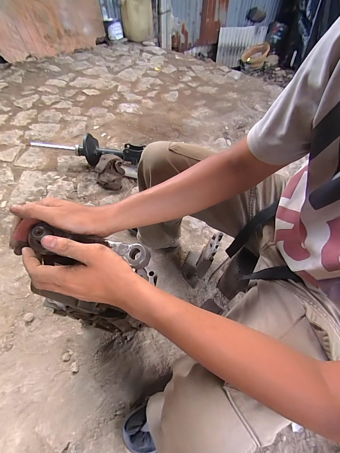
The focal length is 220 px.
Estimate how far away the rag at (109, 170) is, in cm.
111.2
